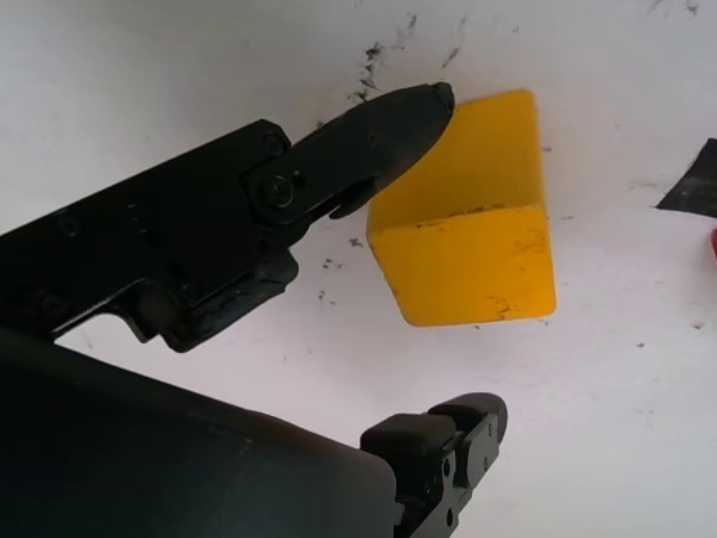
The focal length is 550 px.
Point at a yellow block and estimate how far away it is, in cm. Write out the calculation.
Location: (465, 229)
Edges: (367, 221), (544, 202)
Size in pixels = √((544 − 367)² + (221 − 202)²) = 178 px
Actual size ≈ 4.5 cm
Depth = focal length × actual size ÷ size in pixels = 550 × 4.5 ÷ 178 = 13.9 cm
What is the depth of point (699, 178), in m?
0.174
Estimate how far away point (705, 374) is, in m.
0.264
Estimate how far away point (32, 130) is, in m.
0.197
